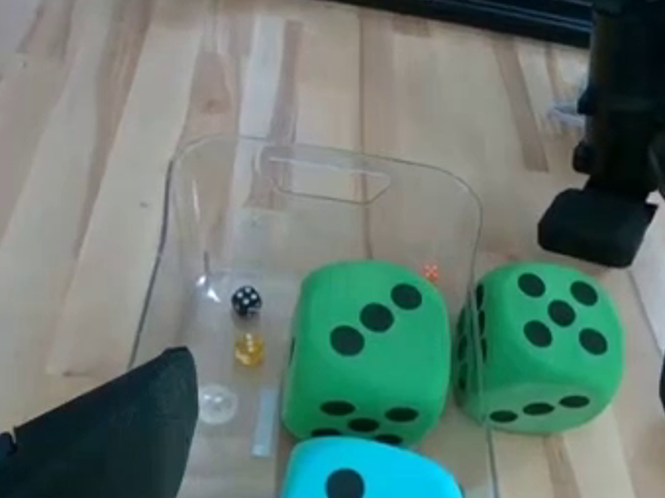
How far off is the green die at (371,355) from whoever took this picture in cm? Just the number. 31.0
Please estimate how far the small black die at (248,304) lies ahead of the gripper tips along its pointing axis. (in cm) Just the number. 26.6
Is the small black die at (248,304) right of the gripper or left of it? left
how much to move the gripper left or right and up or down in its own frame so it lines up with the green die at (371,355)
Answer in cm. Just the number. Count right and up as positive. (-1.8, -8.8)
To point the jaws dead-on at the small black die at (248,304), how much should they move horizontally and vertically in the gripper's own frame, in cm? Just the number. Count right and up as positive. (-9.6, -9.8)
